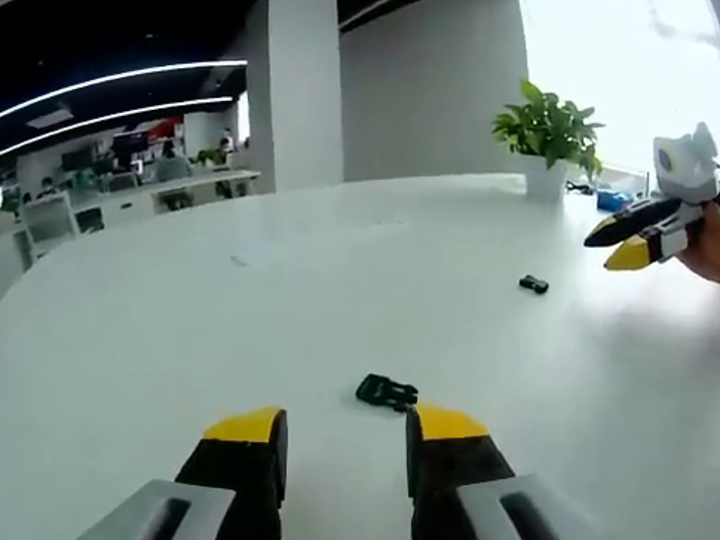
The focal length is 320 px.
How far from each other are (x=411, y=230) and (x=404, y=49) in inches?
113.31

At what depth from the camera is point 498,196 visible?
2.669ft

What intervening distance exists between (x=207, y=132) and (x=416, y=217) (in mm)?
5753

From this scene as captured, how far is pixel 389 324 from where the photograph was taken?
24.4 cm

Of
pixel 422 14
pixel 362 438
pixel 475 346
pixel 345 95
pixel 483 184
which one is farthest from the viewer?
pixel 345 95

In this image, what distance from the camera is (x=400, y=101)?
2758 millimetres

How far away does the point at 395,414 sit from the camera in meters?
0.16

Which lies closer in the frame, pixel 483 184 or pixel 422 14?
pixel 483 184

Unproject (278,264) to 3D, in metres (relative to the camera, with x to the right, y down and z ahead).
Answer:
(-0.097, -0.006, 0.367)

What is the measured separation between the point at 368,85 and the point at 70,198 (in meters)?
3.99

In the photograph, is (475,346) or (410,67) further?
(410,67)

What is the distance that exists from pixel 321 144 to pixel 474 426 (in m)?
2.76

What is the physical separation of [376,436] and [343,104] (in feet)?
12.55

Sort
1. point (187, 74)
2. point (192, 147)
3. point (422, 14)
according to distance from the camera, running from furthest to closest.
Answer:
point (192, 147) > point (187, 74) > point (422, 14)

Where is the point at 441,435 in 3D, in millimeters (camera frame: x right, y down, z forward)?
(26, 51, 86)

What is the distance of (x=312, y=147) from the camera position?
2.54 meters

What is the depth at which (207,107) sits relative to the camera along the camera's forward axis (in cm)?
471.7

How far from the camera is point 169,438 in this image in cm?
13.1

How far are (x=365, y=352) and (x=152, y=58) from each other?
4.63 m

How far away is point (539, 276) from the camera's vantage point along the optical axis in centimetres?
31.6

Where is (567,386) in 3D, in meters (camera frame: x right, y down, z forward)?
(0.135, 0.075, 0.161)

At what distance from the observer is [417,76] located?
2498 mm

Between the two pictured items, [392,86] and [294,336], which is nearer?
[294,336]
